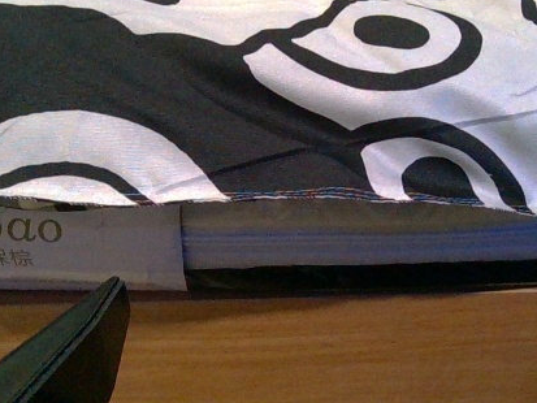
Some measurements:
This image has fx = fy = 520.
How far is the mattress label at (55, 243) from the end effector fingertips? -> approximately 179 mm
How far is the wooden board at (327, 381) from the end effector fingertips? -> approximately 197 mm
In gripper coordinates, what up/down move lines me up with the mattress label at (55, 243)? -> 71 mm down
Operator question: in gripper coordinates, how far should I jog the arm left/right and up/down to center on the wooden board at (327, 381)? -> 13 mm right, 160 mm down
